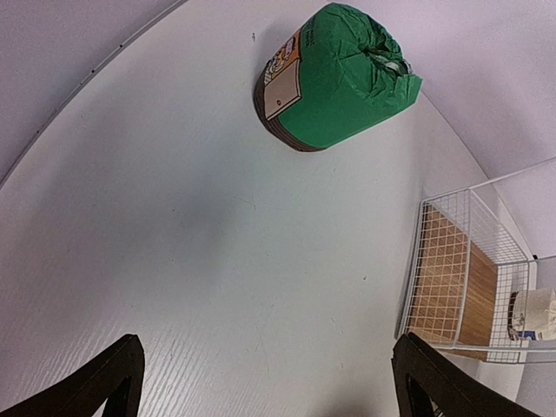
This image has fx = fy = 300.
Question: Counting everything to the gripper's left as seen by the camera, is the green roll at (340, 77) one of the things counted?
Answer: No

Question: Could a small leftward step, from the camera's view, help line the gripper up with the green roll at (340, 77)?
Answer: No

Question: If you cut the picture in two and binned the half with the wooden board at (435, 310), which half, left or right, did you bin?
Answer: Right

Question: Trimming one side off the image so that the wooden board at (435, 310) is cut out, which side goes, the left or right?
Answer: Right

